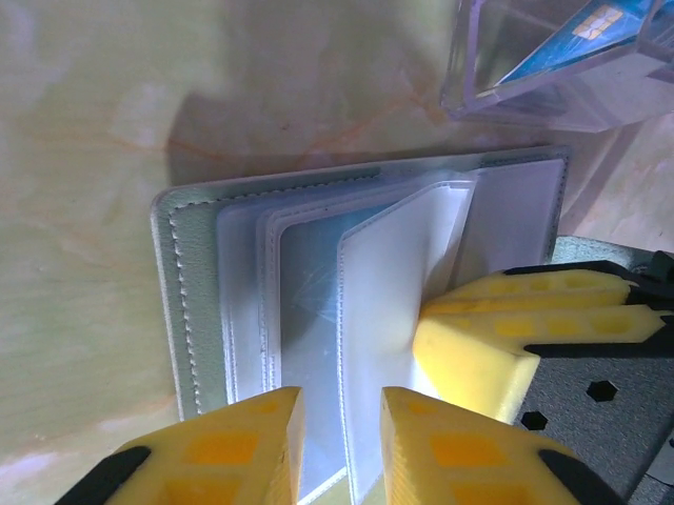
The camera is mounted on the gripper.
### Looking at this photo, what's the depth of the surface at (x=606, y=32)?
It's roughly 4.2 inches from the lens.

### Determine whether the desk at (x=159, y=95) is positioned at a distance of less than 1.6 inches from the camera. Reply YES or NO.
NO

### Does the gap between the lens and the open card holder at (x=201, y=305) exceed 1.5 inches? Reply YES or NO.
YES

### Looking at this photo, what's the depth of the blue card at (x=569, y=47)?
I'd say 4.1 inches.

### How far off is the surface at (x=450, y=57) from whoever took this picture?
Somewhere near 4.6 inches.

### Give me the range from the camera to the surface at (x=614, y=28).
The surface at (x=614, y=28) sits about 4.2 inches away.

